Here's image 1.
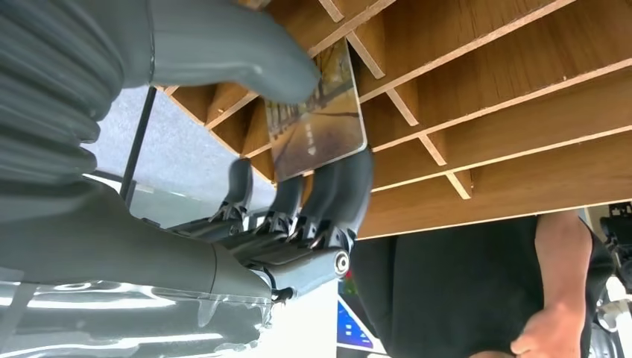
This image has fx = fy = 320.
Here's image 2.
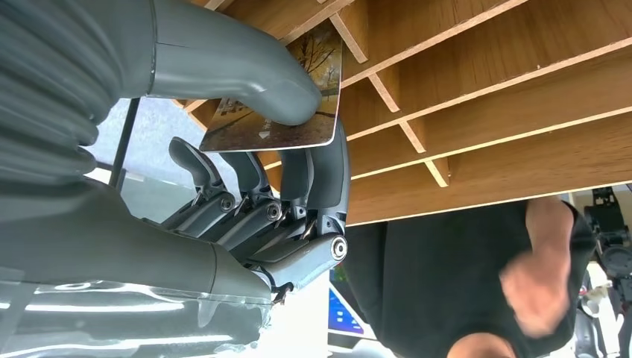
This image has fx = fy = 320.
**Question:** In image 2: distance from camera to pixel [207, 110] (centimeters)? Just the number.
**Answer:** 16.0

